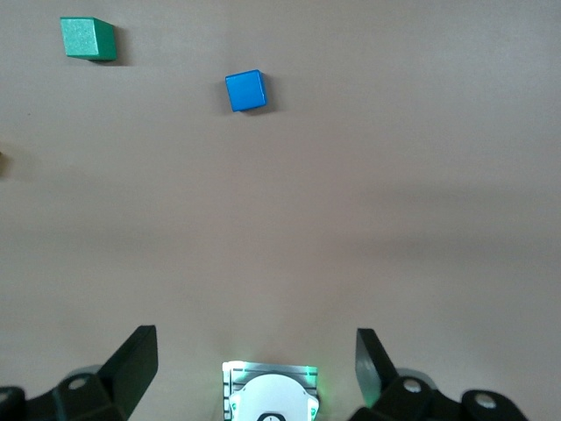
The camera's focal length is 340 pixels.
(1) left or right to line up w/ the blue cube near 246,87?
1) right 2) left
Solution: 2) left
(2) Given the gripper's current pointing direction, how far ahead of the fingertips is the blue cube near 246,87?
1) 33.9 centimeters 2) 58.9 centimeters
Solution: 1) 33.9 centimeters
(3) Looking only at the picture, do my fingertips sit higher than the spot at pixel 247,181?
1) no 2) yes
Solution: 1) no
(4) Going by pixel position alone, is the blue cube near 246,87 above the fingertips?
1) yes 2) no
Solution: 1) yes
